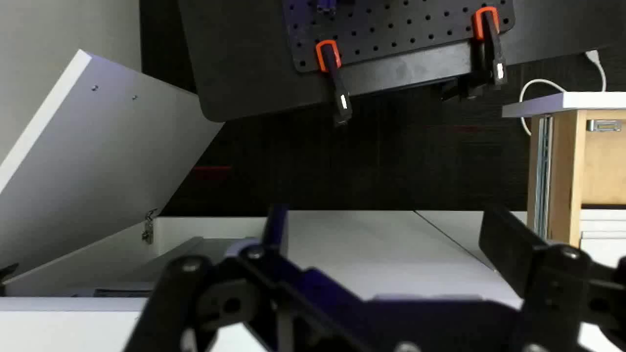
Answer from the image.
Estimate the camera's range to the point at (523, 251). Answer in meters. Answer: 0.128
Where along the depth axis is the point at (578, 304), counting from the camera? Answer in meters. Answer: 0.086
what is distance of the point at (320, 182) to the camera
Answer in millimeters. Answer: 1266
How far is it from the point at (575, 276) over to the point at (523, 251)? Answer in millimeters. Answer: 31
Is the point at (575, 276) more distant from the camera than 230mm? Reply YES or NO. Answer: NO
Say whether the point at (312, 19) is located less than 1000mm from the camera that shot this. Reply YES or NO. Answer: YES
